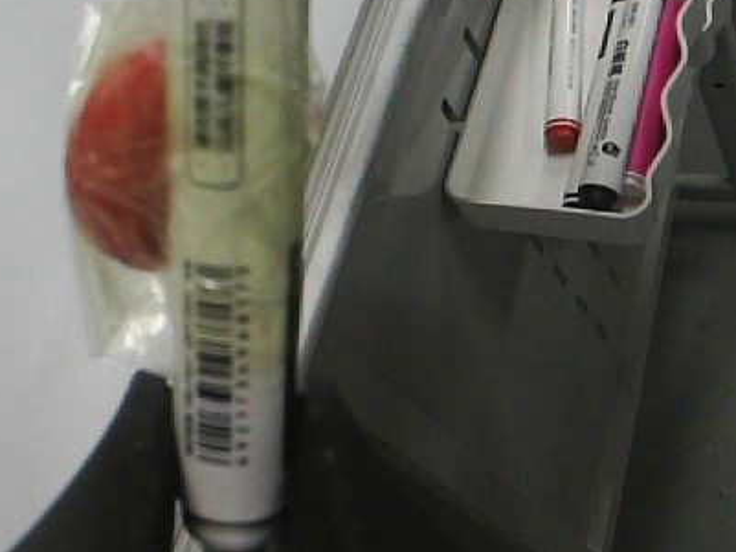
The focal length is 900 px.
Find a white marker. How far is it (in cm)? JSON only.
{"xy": [241, 43], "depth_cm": 7.8}
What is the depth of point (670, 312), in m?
0.98
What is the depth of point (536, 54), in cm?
43.8
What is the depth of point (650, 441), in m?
0.92
